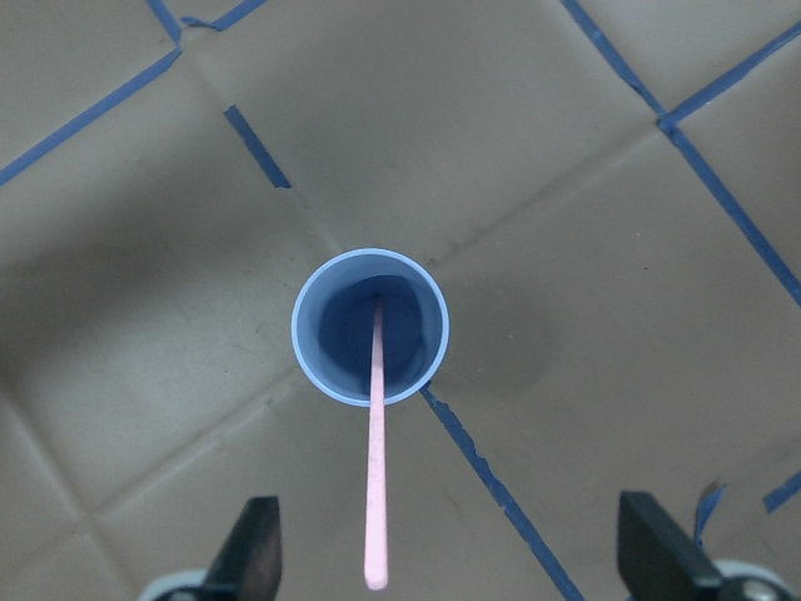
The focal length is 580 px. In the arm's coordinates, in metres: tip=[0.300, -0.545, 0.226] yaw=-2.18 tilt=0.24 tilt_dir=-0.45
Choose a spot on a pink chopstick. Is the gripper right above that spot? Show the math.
Pink chopstick: at (377, 572)
Spot straight below the gripper: (436, 437)
Offset right in the image ~ -0.024 m
Offset up in the image ~ -0.029 m
Image right, in the arm's axes = (cos(yaw), sin(yaw)) = (cos(-2.18), sin(-2.18)) = (-0.572, -0.820)
Image up, in the arm's axes = (-sin(yaw), cos(yaw)) = (0.820, -0.572)
Move = offset right * image right + offset up * image up = -0.024 * (-0.572, -0.820) + (-0.029) * (0.820, -0.572) = (-0.010, 0.036) m
New position = tip + move = (0.300, -0.545) + (-0.010, 0.036) = (0.290, -0.509) m
Distance to move = sqrt((-0.010)**2 + 0.036**2) = 0.037 m
Lined up (within 0.02 m)? 0.037 >= 0.02, so no
